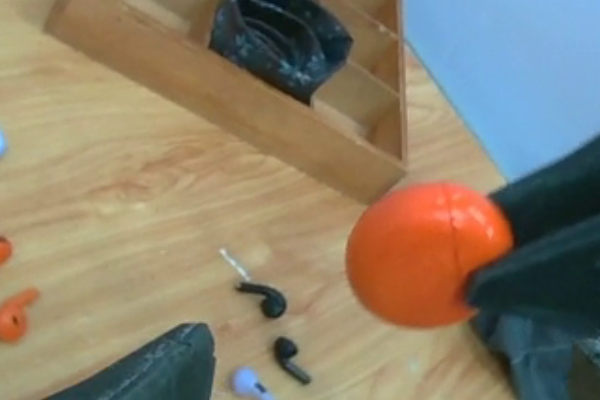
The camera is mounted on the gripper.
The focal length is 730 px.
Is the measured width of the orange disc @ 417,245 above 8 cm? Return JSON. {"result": false}
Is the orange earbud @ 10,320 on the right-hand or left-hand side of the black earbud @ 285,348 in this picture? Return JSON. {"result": "left"}
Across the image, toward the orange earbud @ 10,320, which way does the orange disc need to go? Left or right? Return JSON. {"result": "left"}
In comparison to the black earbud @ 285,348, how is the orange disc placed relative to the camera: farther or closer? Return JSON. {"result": "closer"}
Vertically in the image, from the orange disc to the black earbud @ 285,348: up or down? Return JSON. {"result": "down"}
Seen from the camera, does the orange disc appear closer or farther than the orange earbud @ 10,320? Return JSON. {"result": "closer"}
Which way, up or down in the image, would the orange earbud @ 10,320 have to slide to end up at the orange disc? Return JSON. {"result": "up"}
